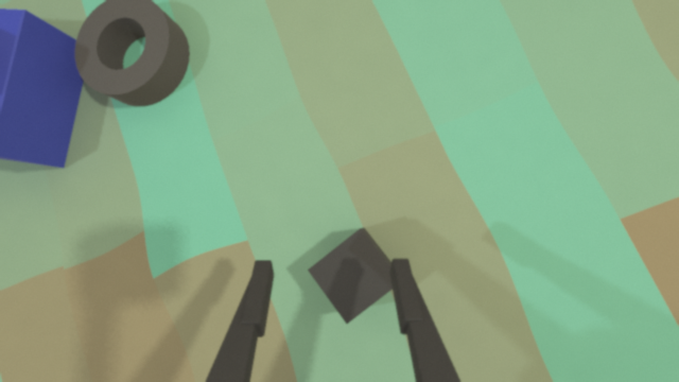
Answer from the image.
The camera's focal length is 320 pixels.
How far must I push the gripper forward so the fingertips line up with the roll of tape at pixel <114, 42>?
14.2 cm
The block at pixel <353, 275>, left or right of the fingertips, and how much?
0.9 cm right
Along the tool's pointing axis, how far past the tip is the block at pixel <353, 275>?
1.6 cm
